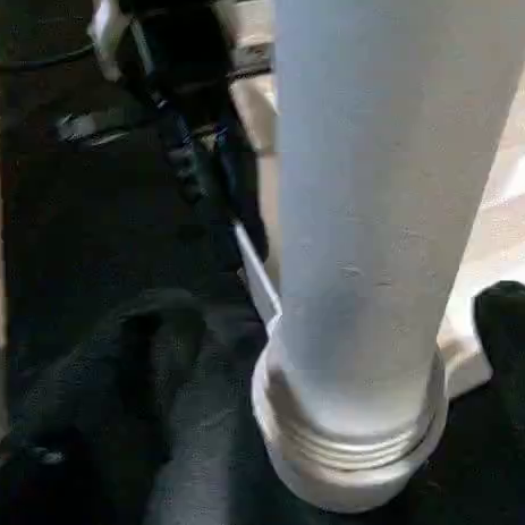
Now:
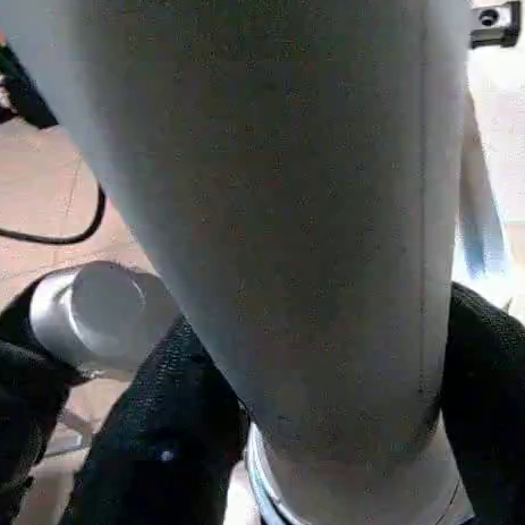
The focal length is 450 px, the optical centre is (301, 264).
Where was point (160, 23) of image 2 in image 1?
out of view
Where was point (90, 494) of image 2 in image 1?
on the gripper
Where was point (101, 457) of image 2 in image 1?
on the gripper
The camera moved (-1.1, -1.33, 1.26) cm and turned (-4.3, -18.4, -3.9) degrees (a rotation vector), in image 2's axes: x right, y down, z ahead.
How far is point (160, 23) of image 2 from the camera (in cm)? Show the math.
Same point in image 1: out of view, so can't triangulate
Depth ≈ 3.5 cm
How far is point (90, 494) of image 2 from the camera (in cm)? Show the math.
Same point in image 1: it moves with the camera, so can't triangulate
Depth ≈ 6.1 cm
